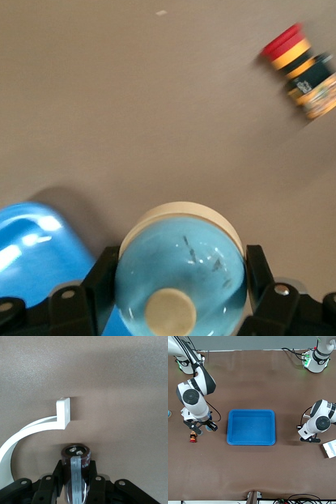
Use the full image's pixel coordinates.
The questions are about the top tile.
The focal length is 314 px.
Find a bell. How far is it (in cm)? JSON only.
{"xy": [179, 269], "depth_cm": 12.3}
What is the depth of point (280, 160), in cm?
29.6
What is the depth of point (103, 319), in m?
0.125
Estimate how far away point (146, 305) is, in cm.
11.8
